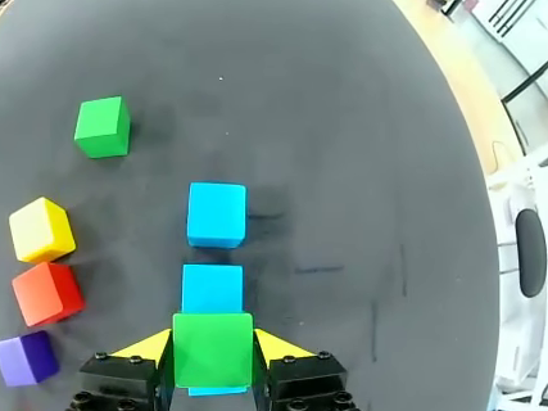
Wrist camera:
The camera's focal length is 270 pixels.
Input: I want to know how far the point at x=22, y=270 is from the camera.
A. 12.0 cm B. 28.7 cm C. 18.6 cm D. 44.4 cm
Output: A
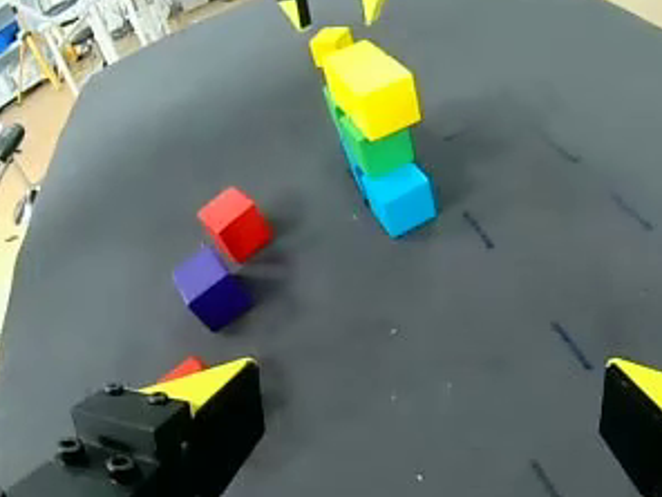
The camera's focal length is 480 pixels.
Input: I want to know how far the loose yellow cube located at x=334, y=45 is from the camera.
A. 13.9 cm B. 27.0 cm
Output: B
